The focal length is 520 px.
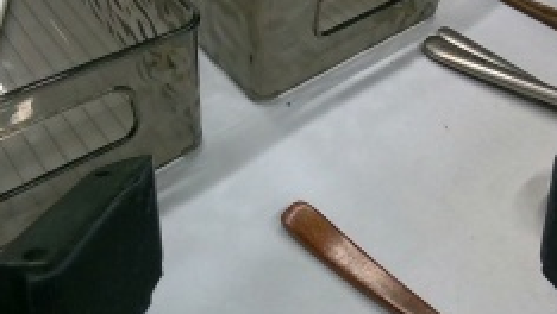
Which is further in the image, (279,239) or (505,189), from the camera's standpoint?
(505,189)

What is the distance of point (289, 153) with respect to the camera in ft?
0.858

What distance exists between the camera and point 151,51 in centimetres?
19.4

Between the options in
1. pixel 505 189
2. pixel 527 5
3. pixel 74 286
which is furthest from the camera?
pixel 527 5

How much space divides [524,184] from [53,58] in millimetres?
259

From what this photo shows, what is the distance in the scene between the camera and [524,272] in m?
0.227

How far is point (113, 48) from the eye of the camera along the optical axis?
0.970 ft

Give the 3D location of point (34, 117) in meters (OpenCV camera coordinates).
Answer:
(-0.083, -0.014, 0.182)

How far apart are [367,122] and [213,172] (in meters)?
0.088

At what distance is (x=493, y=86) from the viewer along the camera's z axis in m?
0.299

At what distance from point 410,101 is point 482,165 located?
0.054 metres

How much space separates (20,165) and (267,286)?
12.7cm

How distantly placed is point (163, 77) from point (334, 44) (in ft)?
0.359

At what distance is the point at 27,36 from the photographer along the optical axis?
0.297 m

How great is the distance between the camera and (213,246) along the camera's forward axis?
227mm

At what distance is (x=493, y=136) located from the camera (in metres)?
0.275

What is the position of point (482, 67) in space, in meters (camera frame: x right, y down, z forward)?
(0.121, -0.053, 0.298)

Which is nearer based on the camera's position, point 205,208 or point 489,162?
point 205,208

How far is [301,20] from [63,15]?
152mm

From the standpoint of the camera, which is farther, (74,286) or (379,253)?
(379,253)

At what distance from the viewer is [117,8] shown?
273mm

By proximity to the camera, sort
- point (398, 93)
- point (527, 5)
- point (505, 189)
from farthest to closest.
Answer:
1. point (527, 5)
2. point (398, 93)
3. point (505, 189)

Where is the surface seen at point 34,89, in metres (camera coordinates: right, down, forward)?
(-0.079, -0.022, 0.173)
